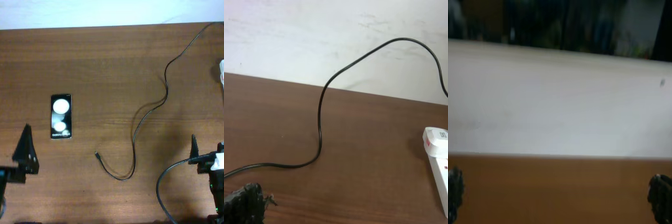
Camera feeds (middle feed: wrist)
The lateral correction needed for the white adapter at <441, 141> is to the right.
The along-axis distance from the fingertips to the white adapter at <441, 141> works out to 23.6 cm.
